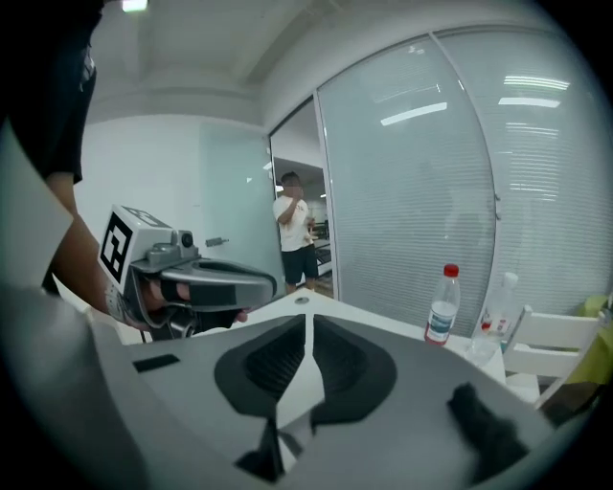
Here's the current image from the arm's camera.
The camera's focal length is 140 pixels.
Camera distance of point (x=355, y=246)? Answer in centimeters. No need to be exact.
roughly 109 centimeters
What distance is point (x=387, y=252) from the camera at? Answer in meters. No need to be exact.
roughly 0.92 meters
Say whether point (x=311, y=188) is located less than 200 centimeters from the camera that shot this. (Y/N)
N
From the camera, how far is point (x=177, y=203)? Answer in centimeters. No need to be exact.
roughly 110 centimeters
